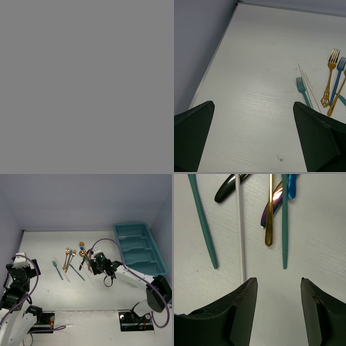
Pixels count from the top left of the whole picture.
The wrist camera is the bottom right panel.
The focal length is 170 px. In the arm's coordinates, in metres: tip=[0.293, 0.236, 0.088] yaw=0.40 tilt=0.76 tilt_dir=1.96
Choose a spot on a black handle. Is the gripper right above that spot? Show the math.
Black handle: at (227, 189)
Where the gripper would land: (278, 267)
Gap right in the picture: about -0.068 m
Gap up in the picture: about 0.106 m
Picture right, in the arm's axes = (cos(yaw), sin(yaw)) = (cos(0.40), sin(0.40)) = (0.921, 0.389)
Picture up, in the arm's axes = (-sin(yaw), cos(yaw)) = (-0.389, 0.921)
Move = gap right * picture right + gap up * picture up = -0.068 * (0.921, 0.389) + 0.106 * (-0.389, 0.921) = (-0.104, 0.071) m
Goal = tip + move = (0.293, 0.236) + (-0.104, 0.071) = (0.189, 0.307) m
Length of the move = sqrt((-0.104)^2 + 0.071^2) = 0.126 m
Lined up (within 0.02 m)? 0.126 >= 0.02, so no
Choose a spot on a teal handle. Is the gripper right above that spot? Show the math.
Teal handle: at (284, 221)
Where the gripper would land: (278, 267)
Gap right in the picture: about 0.008 m
Gap up in the picture: about 0.063 m
Picture right, in the arm's axes = (cos(yaw), sin(yaw)) = (cos(0.40), sin(0.40)) = (0.921, 0.389)
Picture up, in the arm's axes = (-sin(yaw), cos(yaw)) = (-0.389, 0.921)
Move = gap right * picture right + gap up * picture up = 0.008 * (0.921, 0.389) + 0.063 * (-0.389, 0.921) = (-0.017, 0.061) m
Goal = tip + move = (0.293, 0.236) + (-0.017, 0.061) = (0.276, 0.297) m
Length of the move = sqrt((-0.017)^2 + 0.061^2) = 0.063 m
Lined up (within 0.02 m)? 0.063 >= 0.02, so no
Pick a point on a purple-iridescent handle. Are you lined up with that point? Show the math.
Purple-iridescent handle: at (276, 199)
Where the gripper would land: (278, 267)
Gap right in the picture: about -0.003 m
Gap up in the picture: about 0.091 m
Picture right, in the arm's axes = (cos(yaw), sin(yaw)) = (cos(0.40), sin(0.40)) = (0.921, 0.389)
Picture up, in the arm's axes = (-sin(yaw), cos(yaw)) = (-0.389, 0.921)
Move = gap right * picture right + gap up * picture up = -0.003 * (0.921, 0.389) + 0.091 * (-0.389, 0.921) = (-0.038, 0.083) m
Goal = tip + move = (0.293, 0.236) + (-0.038, 0.083) = (0.255, 0.319) m
Length of the move = sqrt((-0.038)^2 + 0.083^2) = 0.091 m
Lined up (within 0.02 m)? 0.091 >= 0.02, so no
